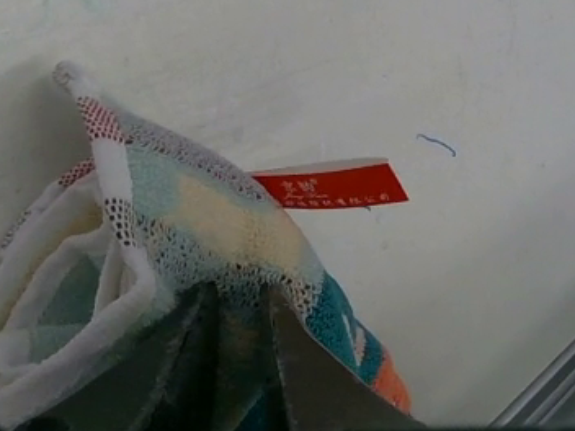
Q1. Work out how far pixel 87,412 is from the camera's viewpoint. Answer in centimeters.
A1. About 7.8 centimeters.

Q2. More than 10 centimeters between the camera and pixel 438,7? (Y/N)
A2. Y.

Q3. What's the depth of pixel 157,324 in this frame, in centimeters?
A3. About 12.5 centimeters.

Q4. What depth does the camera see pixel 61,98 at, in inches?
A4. About 6.6 inches.

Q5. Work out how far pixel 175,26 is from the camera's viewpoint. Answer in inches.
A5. About 7.2 inches.

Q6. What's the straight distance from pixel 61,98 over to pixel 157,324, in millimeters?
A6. About 75 millimeters.

